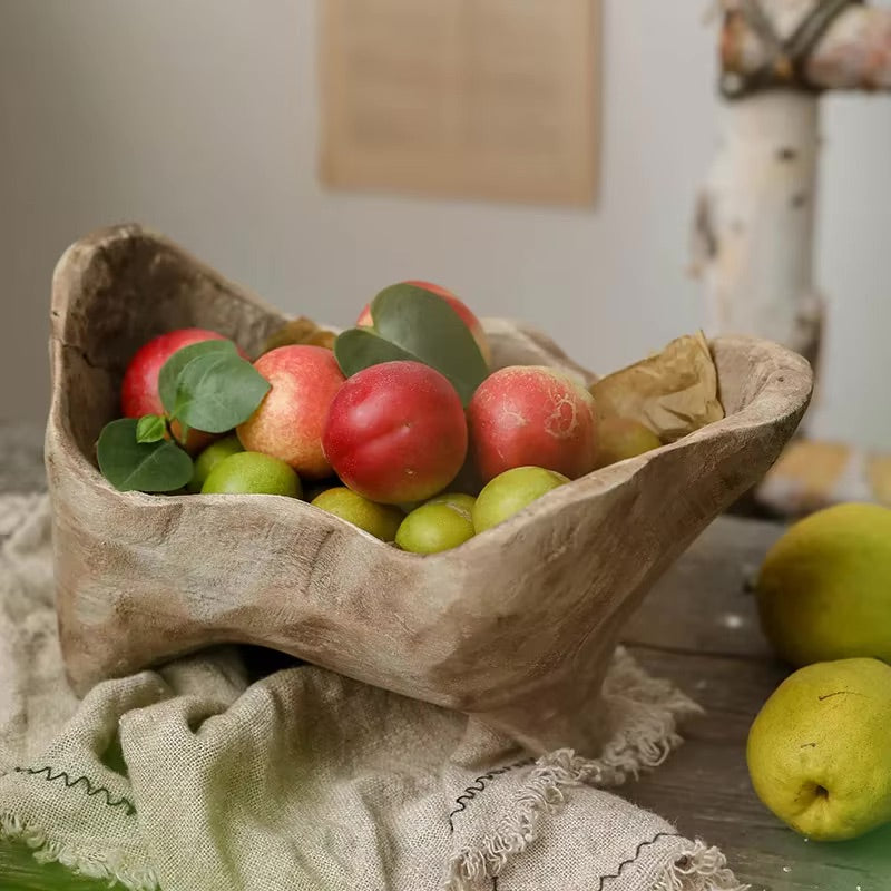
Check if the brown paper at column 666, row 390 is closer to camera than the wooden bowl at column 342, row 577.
no
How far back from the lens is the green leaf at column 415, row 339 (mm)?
812
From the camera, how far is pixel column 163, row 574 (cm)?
74.8
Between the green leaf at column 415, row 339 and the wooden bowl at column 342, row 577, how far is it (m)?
0.147
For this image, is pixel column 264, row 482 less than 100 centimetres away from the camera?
yes
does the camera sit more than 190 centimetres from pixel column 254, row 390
no
